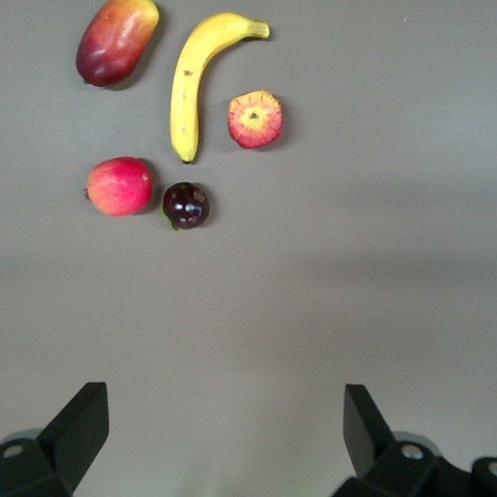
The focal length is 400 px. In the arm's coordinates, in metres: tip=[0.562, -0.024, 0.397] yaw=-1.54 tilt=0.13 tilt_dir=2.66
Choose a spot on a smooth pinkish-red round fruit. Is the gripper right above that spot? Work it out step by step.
Smooth pinkish-red round fruit: pixel (119, 183)
Where the gripper would land: (262, 239)
Gap right in the picture ≈ -0.170 m
Gap up in the picture ≈ 0.081 m
Picture right, in the arm's axes = (cos(yaw), sin(yaw)) = (cos(-1.54), sin(-1.54)) = (0.031, -1.000)
Picture up, in the arm's axes = (-sin(yaw), cos(yaw)) = (1.000, 0.031)
Move = gap right × picture right + gap up × picture up = -0.170 × (0.031, -1.000) + 0.081 × (1.000, 0.031) = (0.076, 0.173) m
New position = tip + move = (0.562, -0.024) + (0.076, 0.173) = (0.638, 0.149) m
Distance to move = √(0.076² + 0.173²) = 0.189 m
Lined up (within 0.02 m)? 0.189 ≥ 0.02, so no
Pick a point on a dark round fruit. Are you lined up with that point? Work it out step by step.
Dark round fruit: pixel (186, 206)
Where the gripper would land: (262, 239)
Gap right in the picture ≈ -0.091 m
Gap up in the picture ≈ 0.051 m
Picture right, in the arm's axes = (cos(yaw), sin(yaw)) = (cos(-1.54), sin(-1.54)) = (0.031, -1.000)
Picture up, in the arm's axes = (-sin(yaw), cos(yaw)) = (1.000, 0.031)
Move = gap right × picture right + gap up × picture up = -0.091 × (0.031, -1.000) + 0.051 × (1.000, 0.031) = (0.048, 0.093) m
New position = tip + move = (0.562, -0.024) + (0.048, 0.093) = (0.610, 0.069) m
Distance to move = √(0.048² + 0.093²) = 0.105 m
Lined up (within 0.02 m)? 0.105 ≥ 0.02, so no
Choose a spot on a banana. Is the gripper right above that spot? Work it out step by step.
Banana: pixel (221, 30)
Where the gripper would land: (262, 239)
Gap right in the picture ≈ -0.043 m
Gap up in the picture ≈ 0.256 m
Picture right, in the arm's axes = (cos(yaw), sin(yaw)) = (cos(-1.54), sin(-1.54)) = (0.031, -1.000)
Picture up, in the arm's axes = (-sin(yaw), cos(yaw)) = (1.000, 0.031)
Move = gap right × picture right + gap up × picture up = -0.043 × (0.031, -1.000) + 0.256 × (1.000, 0.031) = (0.255, 0.051) m
New position = tip + move = (0.562, -0.024) + (0.255, 0.051) = (0.817, 0.027) m
Distance to move = √(0.255² + 0.051²) = 0.260 m
Lined up (within 0.02 m)? 0.260 ≥ 0.02, so no
